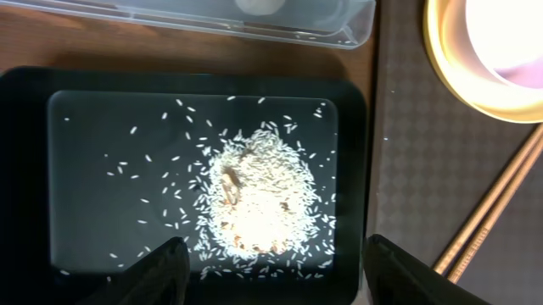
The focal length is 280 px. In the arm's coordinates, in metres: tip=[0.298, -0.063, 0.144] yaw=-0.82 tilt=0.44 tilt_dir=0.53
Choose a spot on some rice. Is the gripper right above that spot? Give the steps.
Rice: at (258, 199)
Where the gripper would land: (255, 186)
Gap right in the picture ≈ 0.003 m
Gap up in the picture ≈ -0.011 m
Picture right, in the arm's axes = (cos(yaw), sin(yaw)) = (cos(-0.82), sin(-0.82)) = (0.682, -0.731)
Picture up, in the arm's axes = (-sin(yaw), cos(yaw)) = (0.731, 0.682)
Move = gap right * picture right + gap up * picture up = 0.003 * (0.682, -0.731) + (-0.011) * (0.731, 0.682) = (-0.006, -0.010) m
New position = tip + move = (0.298, -0.063) + (-0.006, -0.010) = (0.292, -0.073) m
Distance to move = sqrt((-0.006)^2 + (-0.010)^2) = 0.012 m
Lined up (within 0.02 m)? 0.012 < 0.02, so yes
